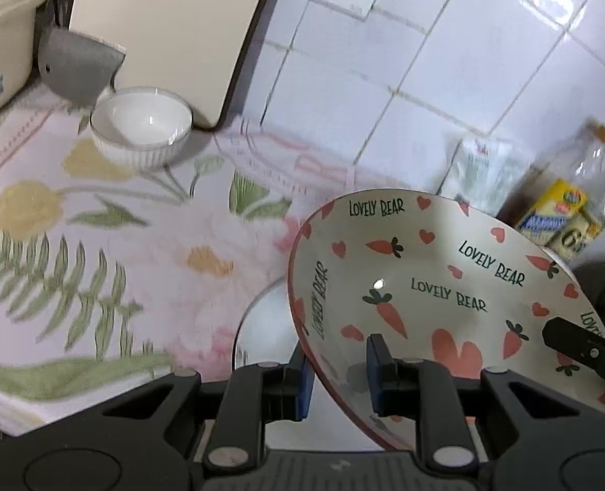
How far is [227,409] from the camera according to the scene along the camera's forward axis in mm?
78

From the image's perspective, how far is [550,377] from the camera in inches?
6.84

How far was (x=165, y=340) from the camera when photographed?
11.77 inches

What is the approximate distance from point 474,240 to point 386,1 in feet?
1.067

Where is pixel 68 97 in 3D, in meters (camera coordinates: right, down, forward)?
(-0.331, -0.207, 0.437)

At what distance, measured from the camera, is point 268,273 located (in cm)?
37.9

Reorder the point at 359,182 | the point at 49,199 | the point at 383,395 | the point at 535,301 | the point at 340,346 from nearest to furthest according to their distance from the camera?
the point at 383,395
the point at 340,346
the point at 535,301
the point at 49,199
the point at 359,182

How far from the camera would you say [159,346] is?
0.966 ft

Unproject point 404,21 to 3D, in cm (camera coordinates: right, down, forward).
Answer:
(11.7, -27.4, 39.9)

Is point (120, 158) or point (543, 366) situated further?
point (120, 158)

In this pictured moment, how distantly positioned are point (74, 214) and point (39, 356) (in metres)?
0.153

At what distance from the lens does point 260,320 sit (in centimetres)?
30.1

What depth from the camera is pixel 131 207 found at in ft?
1.223

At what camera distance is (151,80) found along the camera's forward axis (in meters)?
0.443

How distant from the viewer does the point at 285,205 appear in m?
0.448

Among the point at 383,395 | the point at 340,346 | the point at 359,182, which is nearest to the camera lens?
the point at 383,395

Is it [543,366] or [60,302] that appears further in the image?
[60,302]

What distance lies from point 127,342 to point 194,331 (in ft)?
0.194

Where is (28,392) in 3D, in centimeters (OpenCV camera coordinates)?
(-21.6, 11.0, 22.6)

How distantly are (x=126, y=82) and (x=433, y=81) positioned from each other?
1.333 ft

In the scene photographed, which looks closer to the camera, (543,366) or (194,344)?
(543,366)

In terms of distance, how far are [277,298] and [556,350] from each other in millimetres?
216

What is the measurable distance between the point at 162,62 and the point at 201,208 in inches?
8.14
